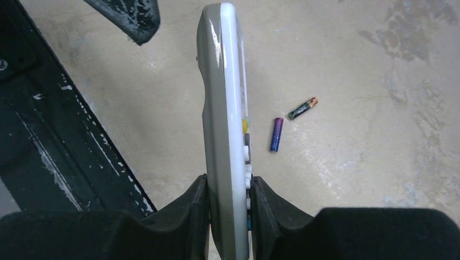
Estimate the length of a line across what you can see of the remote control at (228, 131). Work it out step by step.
True size ≈ 2.2 cm
Opposite edges: (204, 133), (248, 130)
Size in pixels = √((248 - 204)² + (133 - 130)²) = 44 px
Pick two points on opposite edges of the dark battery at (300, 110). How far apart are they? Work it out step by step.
True size ≈ 4.6 cm
Opposite edges: (288, 118), (317, 99)
Size in pixels = √((317 - 288)² + (118 - 99)²) = 35 px
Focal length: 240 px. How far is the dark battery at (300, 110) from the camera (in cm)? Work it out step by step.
Depth = focal length × true size / size in pixels = 240 × 4.6 / 35 = 31.5 cm
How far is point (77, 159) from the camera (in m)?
0.266
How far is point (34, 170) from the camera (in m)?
0.256
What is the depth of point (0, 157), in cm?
25.2
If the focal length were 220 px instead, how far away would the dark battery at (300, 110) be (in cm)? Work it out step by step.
Depth = focal length × true size / size in pixels = 220 × 4.6 / 35 = 28.9 cm
